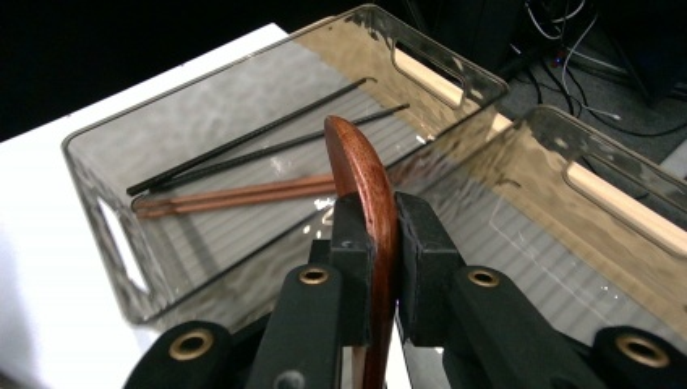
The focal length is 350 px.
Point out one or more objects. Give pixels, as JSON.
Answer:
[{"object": "reddish-brown wooden spoon", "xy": [365, 166]}]

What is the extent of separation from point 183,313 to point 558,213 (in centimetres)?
24.8

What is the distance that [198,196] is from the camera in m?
0.280

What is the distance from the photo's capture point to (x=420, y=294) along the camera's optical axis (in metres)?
0.073

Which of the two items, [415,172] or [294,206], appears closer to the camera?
[415,172]

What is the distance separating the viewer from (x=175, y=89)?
256mm

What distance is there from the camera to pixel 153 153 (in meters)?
0.276

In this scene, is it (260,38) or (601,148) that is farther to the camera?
(260,38)

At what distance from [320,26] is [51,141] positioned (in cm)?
28.4

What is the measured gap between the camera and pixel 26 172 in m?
0.319

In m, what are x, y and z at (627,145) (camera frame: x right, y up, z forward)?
(0.946, 0.165, 1.162)

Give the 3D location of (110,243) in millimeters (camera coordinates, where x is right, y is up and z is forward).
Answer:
(-127, -27, 191)

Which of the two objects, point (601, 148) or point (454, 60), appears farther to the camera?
point (454, 60)

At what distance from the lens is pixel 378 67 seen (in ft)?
1.131

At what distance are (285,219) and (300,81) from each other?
131mm

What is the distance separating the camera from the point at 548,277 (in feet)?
0.764

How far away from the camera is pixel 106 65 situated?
574 mm

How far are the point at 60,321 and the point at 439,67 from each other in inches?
12.93
